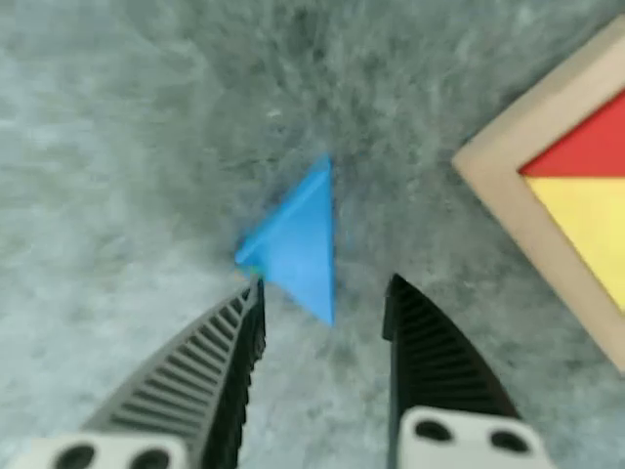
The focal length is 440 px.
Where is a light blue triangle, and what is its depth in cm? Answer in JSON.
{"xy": [292, 239], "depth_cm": 11.2}
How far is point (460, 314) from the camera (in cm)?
13.4
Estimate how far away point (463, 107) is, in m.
0.099
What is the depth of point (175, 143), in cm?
9.9
